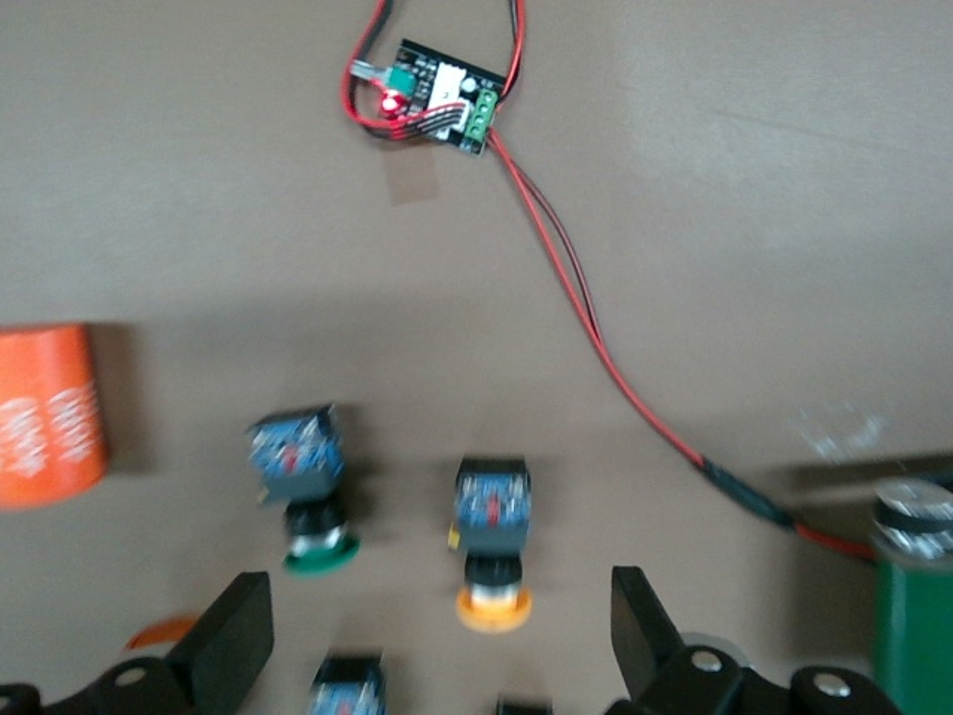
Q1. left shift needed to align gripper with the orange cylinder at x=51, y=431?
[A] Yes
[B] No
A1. [A] Yes

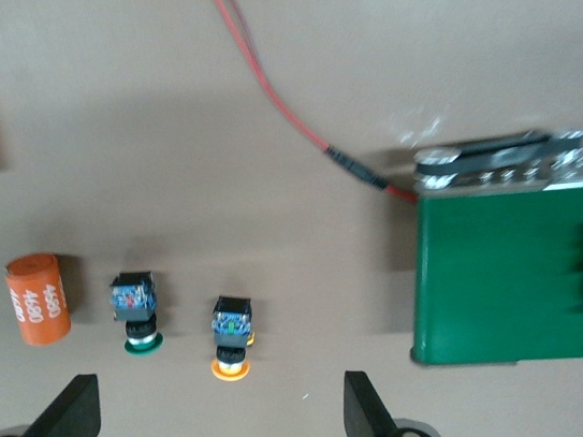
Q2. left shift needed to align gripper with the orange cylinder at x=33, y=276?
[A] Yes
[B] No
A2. [A] Yes

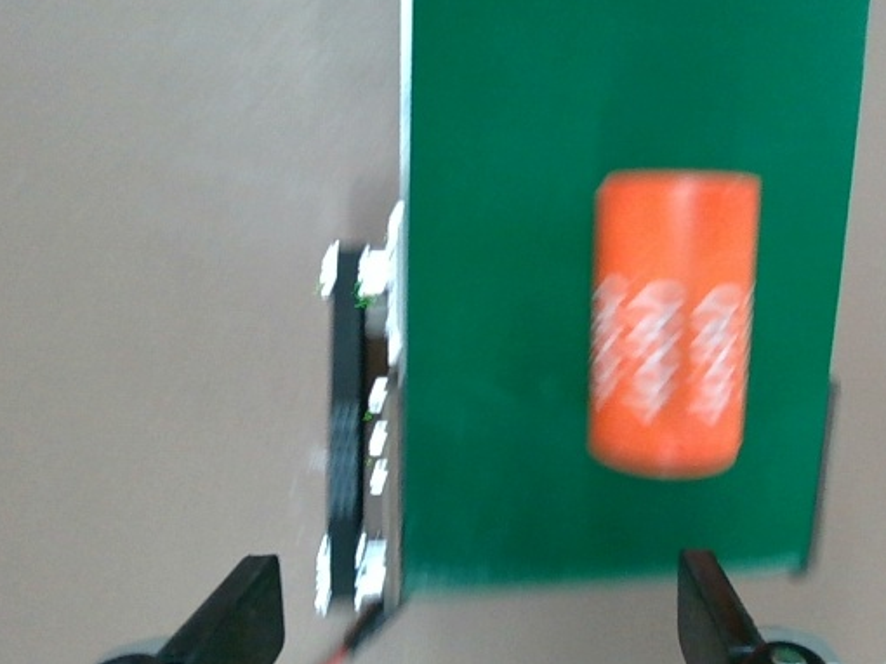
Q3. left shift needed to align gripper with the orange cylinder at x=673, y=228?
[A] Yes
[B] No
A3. [B] No

